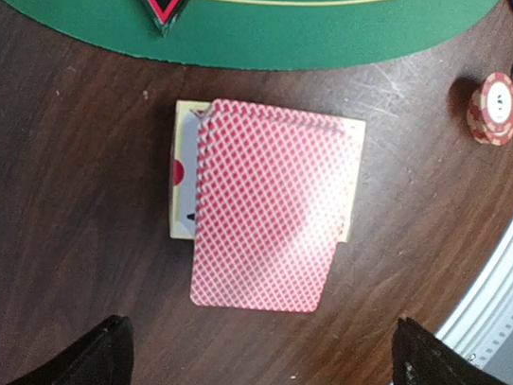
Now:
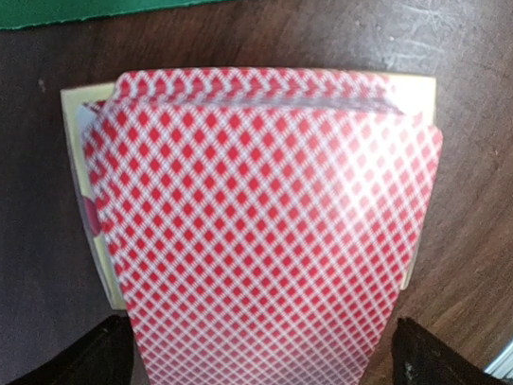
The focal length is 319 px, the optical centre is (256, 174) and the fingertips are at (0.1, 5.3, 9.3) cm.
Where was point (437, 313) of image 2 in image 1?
[373, 283]
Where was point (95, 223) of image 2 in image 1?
[178, 176]
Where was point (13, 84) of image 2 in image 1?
[124, 90]
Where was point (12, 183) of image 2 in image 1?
[104, 154]
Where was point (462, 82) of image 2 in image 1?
[387, 127]
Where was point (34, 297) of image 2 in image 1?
[88, 243]
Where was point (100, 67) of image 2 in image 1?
[187, 92]
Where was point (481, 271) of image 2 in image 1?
[404, 255]
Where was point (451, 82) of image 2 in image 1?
[380, 126]
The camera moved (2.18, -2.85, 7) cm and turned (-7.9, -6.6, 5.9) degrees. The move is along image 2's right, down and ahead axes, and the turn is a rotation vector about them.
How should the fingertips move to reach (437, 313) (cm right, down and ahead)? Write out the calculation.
Same point in image 1: (373, 283)
Lens distortion: too large to triangulate
Depth ≈ 12.4 cm
Right of the camera ≈ 8.5 cm
Down from the camera ≈ 6.5 cm
From the fingertips = (right, down, depth) - fingertips = (8.5, 6.5, 12.4) - (0.1, 5.3, 9.3) = (8.4, 1.2, 3.1) cm
Would closing now pinch that exact spot? no
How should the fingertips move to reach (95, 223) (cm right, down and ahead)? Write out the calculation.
Same point in image 1: (178, 176)
Lens distortion: too large to triangulate
Depth ≈ 7.4 cm
Right of the camera ≈ -4.1 cm
Down from the camera ≈ 1.2 cm
From the fingertips = (right, down, depth) - fingertips = (-4.1, 1.2, 7.4) - (0.1, 5.3, 9.3) = (-4.2, -4.1, -1.9) cm
Would closing now pinch that exact spot? no
